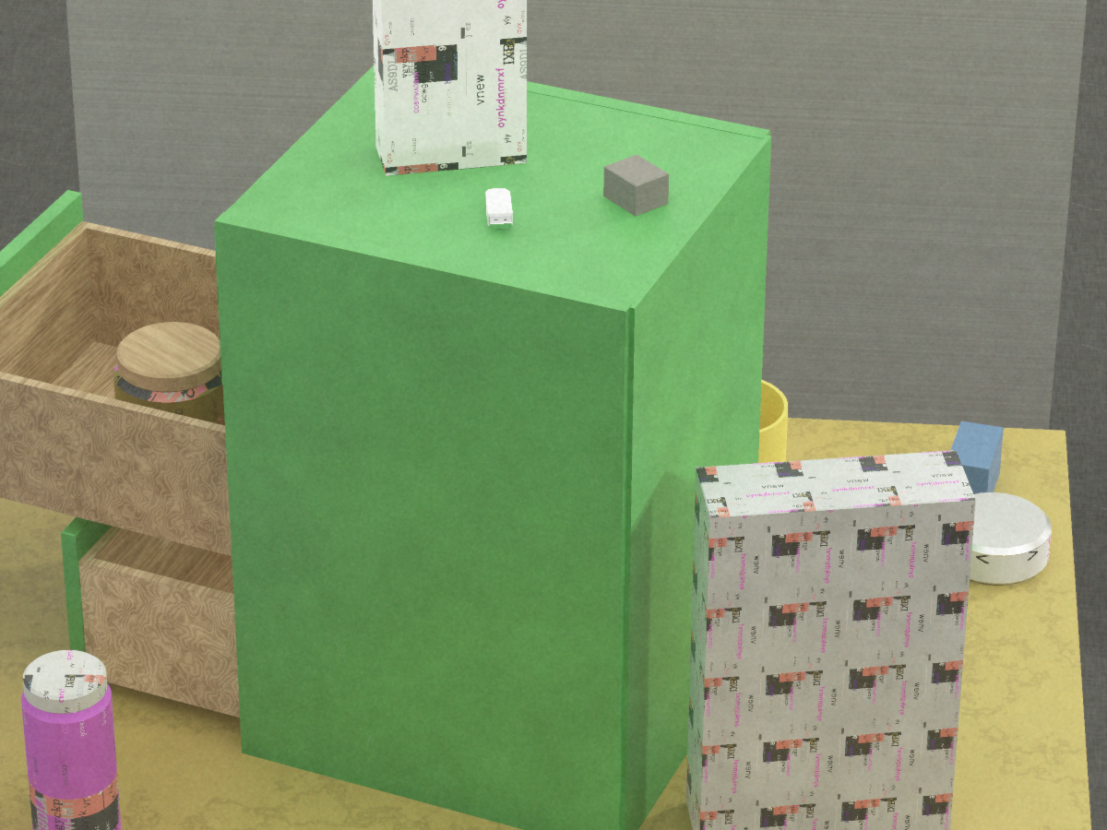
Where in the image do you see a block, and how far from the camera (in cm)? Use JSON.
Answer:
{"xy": [636, 184], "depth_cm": 248.1}

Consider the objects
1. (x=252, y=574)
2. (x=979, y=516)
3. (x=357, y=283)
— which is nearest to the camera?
(x=357, y=283)

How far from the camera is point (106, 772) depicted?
257.7 cm

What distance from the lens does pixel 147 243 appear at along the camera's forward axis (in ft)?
9.28

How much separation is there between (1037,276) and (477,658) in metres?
0.96

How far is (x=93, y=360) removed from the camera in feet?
9.43

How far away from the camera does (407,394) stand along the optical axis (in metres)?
2.49

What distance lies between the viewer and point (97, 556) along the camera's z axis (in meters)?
2.73

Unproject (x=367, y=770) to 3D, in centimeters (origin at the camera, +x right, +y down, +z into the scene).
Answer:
(-13.2, 25.3, 268.2)

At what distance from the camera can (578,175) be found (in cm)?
254.0

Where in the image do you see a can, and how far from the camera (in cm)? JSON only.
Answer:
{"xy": [1008, 539], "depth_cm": 289.5}

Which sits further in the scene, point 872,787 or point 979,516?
point 979,516

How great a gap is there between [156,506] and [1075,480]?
6.314 feet

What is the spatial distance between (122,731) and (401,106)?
0.54m

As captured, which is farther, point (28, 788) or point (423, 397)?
point (28, 788)

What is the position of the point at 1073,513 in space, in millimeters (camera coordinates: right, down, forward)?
(595, 113, 4315)

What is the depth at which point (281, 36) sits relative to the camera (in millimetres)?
3293

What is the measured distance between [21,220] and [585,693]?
8.063ft

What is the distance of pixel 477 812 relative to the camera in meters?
2.66
